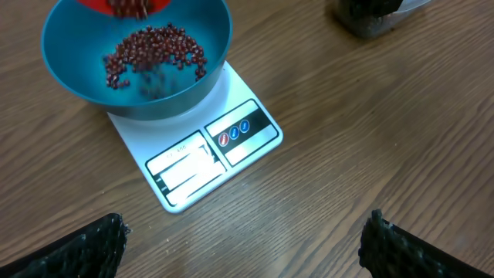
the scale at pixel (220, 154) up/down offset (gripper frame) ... 2.5 in down.
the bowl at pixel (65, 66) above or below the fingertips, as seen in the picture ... Above.
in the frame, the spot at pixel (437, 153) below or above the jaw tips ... Above.
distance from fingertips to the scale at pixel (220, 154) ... 7.1 in.
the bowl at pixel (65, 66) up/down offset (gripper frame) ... 1.3 in up.
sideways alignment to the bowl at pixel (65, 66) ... 6.5 in left.
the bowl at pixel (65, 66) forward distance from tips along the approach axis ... 6.4 in.
